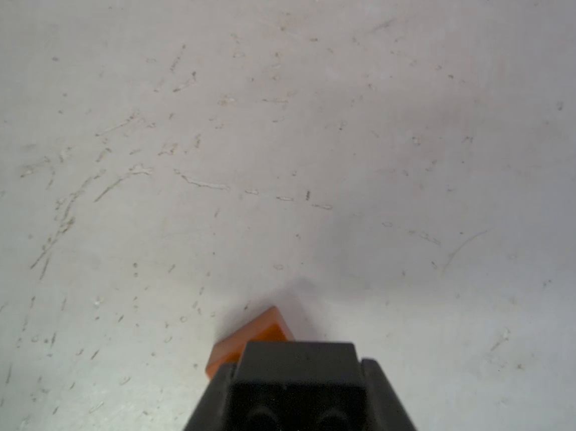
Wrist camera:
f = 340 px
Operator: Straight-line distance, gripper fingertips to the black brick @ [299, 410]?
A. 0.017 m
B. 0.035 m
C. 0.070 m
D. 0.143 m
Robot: A
